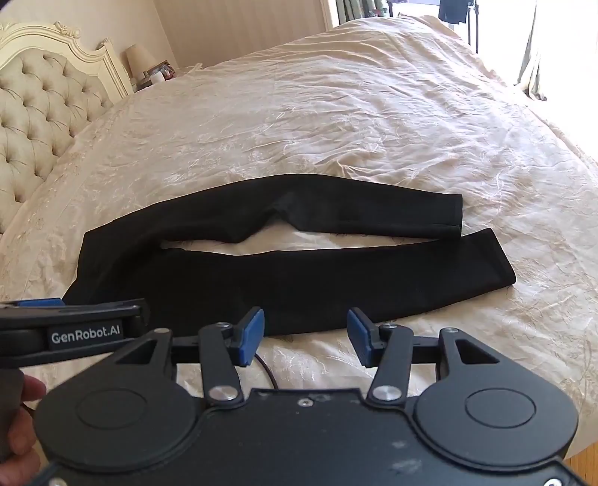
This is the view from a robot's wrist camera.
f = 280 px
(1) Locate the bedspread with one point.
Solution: (373, 111)
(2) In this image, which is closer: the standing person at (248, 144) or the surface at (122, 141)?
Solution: Standing person not visible
